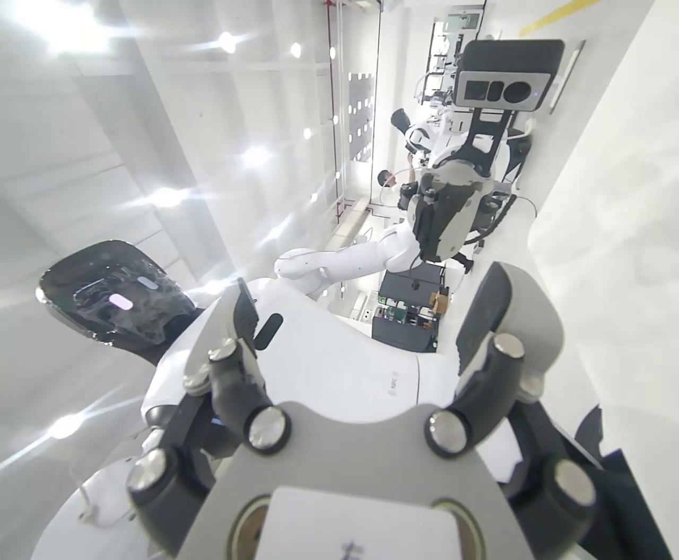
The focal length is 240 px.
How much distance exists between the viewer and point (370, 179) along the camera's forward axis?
7.923 meters

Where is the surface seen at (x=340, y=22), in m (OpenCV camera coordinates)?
(-0.512, -6.277, 6.189)

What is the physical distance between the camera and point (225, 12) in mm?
4031

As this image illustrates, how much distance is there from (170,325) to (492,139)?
0.619 meters

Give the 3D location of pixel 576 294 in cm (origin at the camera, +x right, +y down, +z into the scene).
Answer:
(35.2, 5.2, 38.4)

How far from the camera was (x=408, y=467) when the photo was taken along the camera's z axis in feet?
0.170

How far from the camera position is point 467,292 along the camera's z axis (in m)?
3.756

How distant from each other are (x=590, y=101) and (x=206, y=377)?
2527 millimetres

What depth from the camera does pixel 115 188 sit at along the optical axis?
341.1cm

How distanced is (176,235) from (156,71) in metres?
2.435

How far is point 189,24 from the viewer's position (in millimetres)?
3651

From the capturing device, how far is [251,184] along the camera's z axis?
199.59 inches

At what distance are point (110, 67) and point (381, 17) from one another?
5.991 metres

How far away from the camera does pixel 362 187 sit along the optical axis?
8.109 m

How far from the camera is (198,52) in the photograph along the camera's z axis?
150.65 inches

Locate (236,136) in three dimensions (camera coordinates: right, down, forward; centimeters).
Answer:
(-240.0, -243.6, 458.0)

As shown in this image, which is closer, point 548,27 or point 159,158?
point 548,27

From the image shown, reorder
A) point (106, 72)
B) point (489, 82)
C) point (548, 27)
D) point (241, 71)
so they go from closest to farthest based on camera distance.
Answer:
point (489, 82)
point (548, 27)
point (106, 72)
point (241, 71)

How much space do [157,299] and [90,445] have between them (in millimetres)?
4939

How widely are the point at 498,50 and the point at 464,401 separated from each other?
23.2 centimetres

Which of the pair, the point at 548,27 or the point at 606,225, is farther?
the point at 548,27

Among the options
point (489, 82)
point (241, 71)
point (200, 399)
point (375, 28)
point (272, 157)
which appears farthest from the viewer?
point (375, 28)

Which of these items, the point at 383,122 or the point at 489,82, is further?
the point at 383,122
